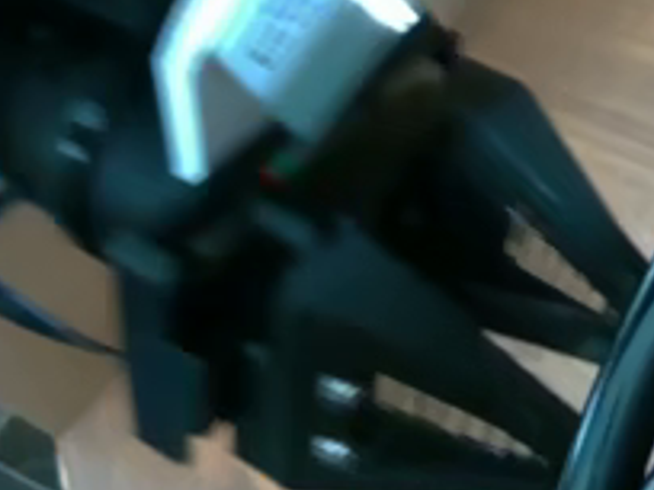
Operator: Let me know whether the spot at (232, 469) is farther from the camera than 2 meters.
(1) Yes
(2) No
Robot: (2)
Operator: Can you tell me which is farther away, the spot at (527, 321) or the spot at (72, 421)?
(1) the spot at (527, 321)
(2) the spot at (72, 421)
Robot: (2)
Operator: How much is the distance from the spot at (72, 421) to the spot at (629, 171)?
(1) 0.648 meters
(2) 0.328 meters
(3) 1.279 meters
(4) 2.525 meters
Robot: (1)
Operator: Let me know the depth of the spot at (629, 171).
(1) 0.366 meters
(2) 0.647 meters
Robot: (2)
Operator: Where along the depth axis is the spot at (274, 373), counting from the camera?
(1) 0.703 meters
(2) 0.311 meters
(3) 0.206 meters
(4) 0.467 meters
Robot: (3)
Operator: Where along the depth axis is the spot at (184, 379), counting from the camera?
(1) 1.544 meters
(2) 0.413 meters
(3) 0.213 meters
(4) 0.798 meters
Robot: (3)
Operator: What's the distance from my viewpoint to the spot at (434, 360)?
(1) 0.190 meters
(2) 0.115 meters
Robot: (1)
